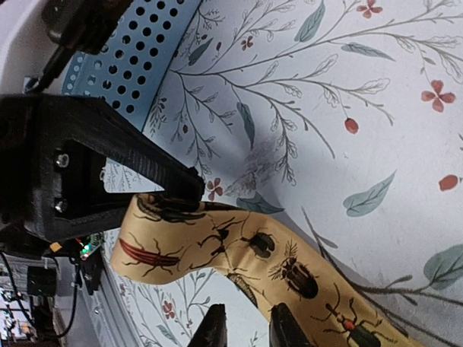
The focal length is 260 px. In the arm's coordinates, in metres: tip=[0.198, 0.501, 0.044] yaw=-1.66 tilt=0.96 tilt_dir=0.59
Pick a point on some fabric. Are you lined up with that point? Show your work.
Fabric: pixel (171, 237)
Spot straight below the gripper: (289, 300)
Error right in the picture ≈ -0.014 m
Error up in the picture ≈ 0.030 m
Picture right, in the arm's axes = (cos(yaw), sin(yaw)) = (cos(-1.66), sin(-1.66)) = (-0.089, -0.996)
Picture up, in the arm's axes = (-sin(yaw), cos(yaw)) = (0.996, -0.089)
Move = error right × picture right + error up × picture up = -0.014 × (-0.089, -0.996) + 0.030 × (0.996, -0.089) = (0.031, 0.011) m
New position = tip + move = (0.198, 0.501) + (0.031, 0.011) = (0.229, 0.512) m
Length of the move = √(0.031² + 0.011²) = 0.033 m
Lined up (within 0.02 m)? 0.033 ≥ 0.02, so no
